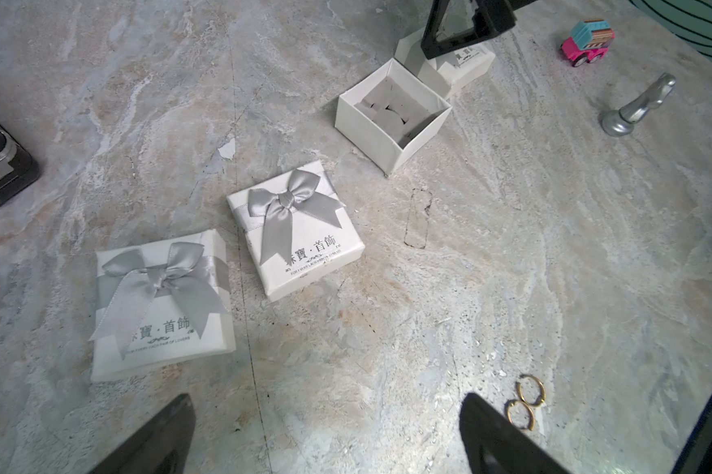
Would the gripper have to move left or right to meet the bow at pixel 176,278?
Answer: The bow at pixel 176,278 is positioned to the gripper's left.
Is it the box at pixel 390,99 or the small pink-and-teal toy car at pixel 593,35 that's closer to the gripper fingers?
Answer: Out of the box at pixel 390,99 and the small pink-and-teal toy car at pixel 593,35, the TCP is closer to the box.
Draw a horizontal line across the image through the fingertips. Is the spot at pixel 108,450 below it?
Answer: Yes.
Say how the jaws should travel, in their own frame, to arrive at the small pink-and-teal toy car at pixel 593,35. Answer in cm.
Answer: Using the gripper's own axes, the move from the fingertips to the small pink-and-teal toy car at pixel 593,35 is 28.8 cm to the right, 14.6 cm up and 29.7 cm forward.
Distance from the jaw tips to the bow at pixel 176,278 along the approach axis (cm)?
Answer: Measured along the approach axis, the fingertips are short of the bow at pixel 176,278 by 7.8 cm.
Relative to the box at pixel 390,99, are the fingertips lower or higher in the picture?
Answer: In the picture, the fingertips appear lower than the box at pixel 390,99.
